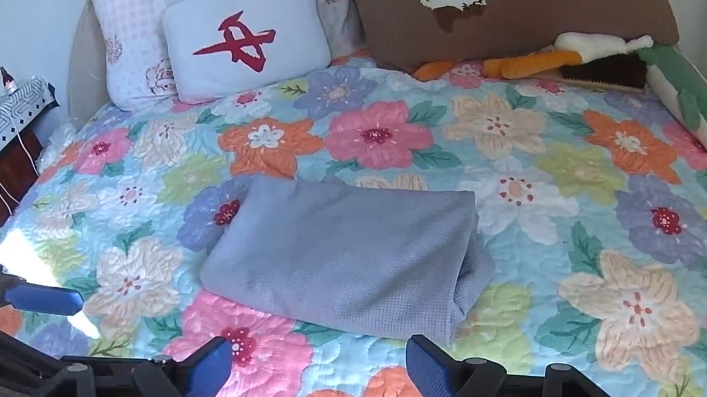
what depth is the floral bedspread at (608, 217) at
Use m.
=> The depth is 0.370 meters.
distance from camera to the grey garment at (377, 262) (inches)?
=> I'd estimate 13.8 inches.
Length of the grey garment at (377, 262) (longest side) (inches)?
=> I make the grey garment at (377, 262) about 11.2 inches.
